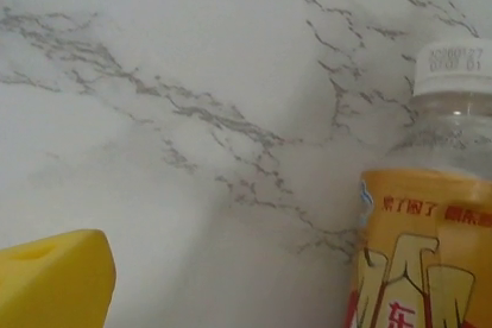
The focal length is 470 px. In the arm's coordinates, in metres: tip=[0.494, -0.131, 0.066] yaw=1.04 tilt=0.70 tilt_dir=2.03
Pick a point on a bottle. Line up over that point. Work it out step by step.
Bottle: pixel (452, 200)
Spot straight below the gripper: (244, 217)
Error right in the picture ~ 0.036 m
Error up in the picture ~ 0.010 m
Picture right, in the arm's axes = (cos(yaw), sin(yaw)) = (cos(1.04), sin(1.04)) = (0.506, 0.862)
Picture up, in the arm's axes = (-sin(yaw), cos(yaw)) = (-0.862, 0.506)
Move = error right * picture right + error up * picture up = 0.036 * (0.506, 0.862) + 0.010 * (-0.862, 0.506) = (0.010, 0.036) m
New position = tip + move = (0.494, -0.131) + (0.010, 0.036) = (0.504, -0.095) m
Length of the move = sqrt(0.010**2 + 0.036**2) = 0.037 m
Lined up before moving (within 0.02 m)? 0.037 >= 0.02, so no
